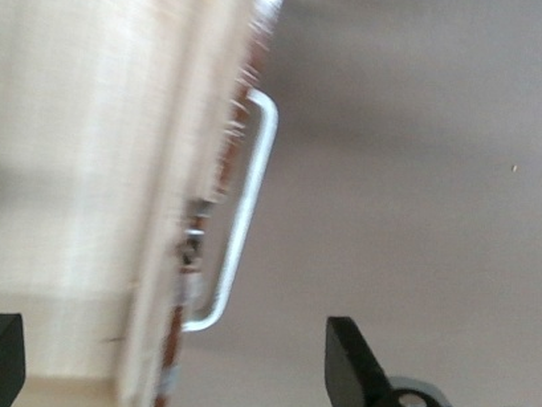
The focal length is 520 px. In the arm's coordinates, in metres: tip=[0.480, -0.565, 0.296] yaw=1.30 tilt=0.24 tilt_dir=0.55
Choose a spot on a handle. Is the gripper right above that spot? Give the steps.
Handle: at (260, 150)
Going straight down, the gripper lands at: (141, 176)
Offset right in the picture ≈ 0.114 m
Offset up in the picture ≈ -0.018 m, after correcting for the viewing angle (in raw pixels, the point is above the landing spot)
Picture right, in the arm's axes = (cos(yaw), sin(yaw)) = (cos(1.30), sin(1.30)) = (0.267, 0.964)
Picture up, in the arm's axes = (-sin(yaw), cos(yaw)) = (-0.964, 0.267)
Move = offset right * picture right + offset up * picture up = 0.114 * (0.267, 0.964) + (-0.018) * (-0.964, 0.267) = (0.048, 0.105) m
Goal = tip + move = (0.480, -0.565) + (0.048, 0.105) = (0.528, -0.460) m
Distance to move = sqrt(0.048^2 + 0.105^2) = 0.115 m
Lined up (within 0.02 m)? 0.115 >= 0.02, so no
